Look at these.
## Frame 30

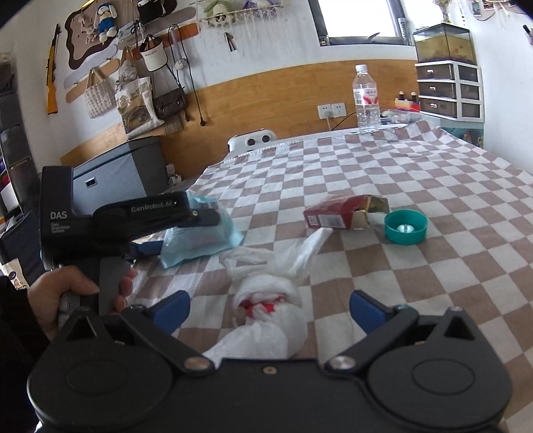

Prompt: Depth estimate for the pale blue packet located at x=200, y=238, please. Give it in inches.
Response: The camera is 11.6 inches from the pale blue packet located at x=200, y=238.

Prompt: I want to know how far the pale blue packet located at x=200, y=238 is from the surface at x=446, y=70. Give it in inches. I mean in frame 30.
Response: About 49.5 inches apart.

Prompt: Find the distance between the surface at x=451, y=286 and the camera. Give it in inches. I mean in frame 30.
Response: About 6.7 inches from the camera.

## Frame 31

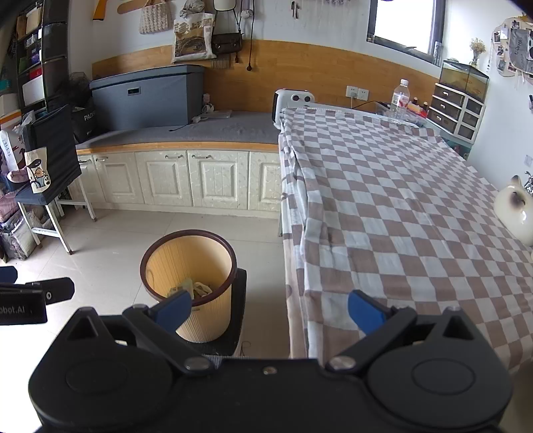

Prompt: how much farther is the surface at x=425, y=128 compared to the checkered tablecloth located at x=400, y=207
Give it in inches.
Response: The surface at x=425, y=128 sits 18.0 inches further back.

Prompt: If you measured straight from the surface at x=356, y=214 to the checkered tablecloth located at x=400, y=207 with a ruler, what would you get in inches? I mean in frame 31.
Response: Around 4.2 inches, point to point.

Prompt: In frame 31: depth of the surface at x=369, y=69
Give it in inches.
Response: Roughly 56.3 inches.

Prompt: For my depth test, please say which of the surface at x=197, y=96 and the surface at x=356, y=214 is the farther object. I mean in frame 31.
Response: That's the surface at x=197, y=96.

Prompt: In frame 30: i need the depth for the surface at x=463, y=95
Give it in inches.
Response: Depth: 30.2 inches.

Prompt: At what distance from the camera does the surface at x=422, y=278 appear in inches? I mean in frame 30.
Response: 7.4 inches from the camera.

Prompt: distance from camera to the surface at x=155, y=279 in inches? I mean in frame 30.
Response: I'd say 10.6 inches.

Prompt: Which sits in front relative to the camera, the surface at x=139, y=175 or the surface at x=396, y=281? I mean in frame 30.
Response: The surface at x=396, y=281 is in front.

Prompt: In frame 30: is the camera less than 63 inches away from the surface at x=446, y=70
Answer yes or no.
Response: yes

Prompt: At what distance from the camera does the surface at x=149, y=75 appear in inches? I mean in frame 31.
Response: The surface at x=149, y=75 sits about 45.4 inches away.

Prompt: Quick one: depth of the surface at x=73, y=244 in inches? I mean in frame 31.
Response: The camera is 49.8 inches from the surface at x=73, y=244.

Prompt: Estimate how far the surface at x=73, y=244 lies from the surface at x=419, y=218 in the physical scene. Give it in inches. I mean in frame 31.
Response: Approximately 71.9 inches.

